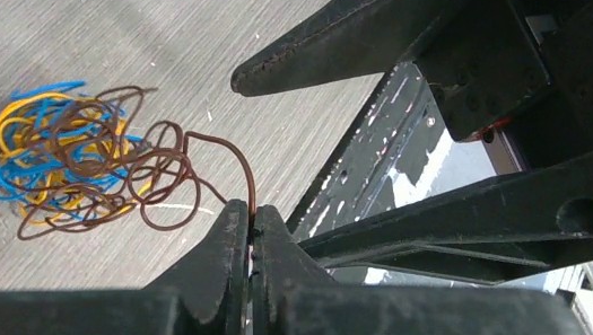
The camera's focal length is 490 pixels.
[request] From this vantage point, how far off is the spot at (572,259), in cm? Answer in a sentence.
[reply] Looking through the camera, the spot at (572,259) is about 14.3 centimeters away.
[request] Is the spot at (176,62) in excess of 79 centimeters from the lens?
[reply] No.
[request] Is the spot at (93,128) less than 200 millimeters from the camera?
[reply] No.
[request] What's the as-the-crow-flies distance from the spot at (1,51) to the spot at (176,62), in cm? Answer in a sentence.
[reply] The distance of the spot at (1,51) from the spot at (176,62) is about 11.3 centimeters.
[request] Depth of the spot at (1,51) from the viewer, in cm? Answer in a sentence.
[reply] The spot at (1,51) lies at roughly 26.3 centimeters from the camera.
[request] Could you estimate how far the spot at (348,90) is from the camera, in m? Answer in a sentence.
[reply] The spot at (348,90) lies at roughly 0.461 meters from the camera.
